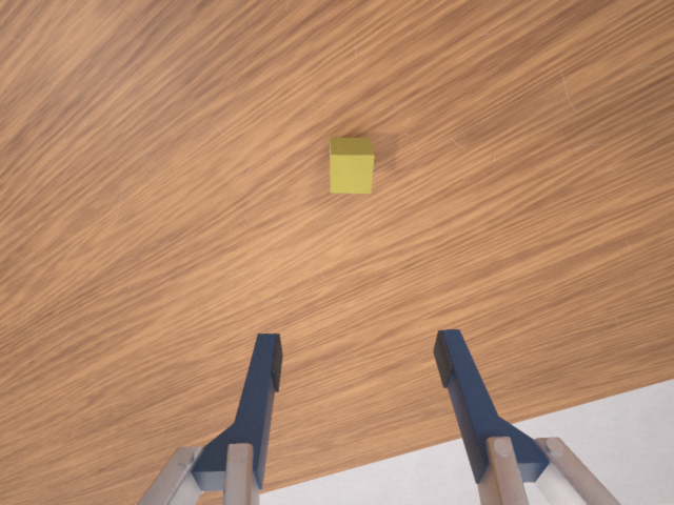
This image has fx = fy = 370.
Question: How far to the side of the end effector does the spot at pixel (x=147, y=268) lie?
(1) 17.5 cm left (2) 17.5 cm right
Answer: 1

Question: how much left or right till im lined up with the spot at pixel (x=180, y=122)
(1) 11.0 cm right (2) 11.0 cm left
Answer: 2

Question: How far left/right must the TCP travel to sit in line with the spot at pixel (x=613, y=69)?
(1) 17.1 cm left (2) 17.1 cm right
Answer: 2

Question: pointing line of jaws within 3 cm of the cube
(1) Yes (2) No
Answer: 1

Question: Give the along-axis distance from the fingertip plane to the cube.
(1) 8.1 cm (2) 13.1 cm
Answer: 2

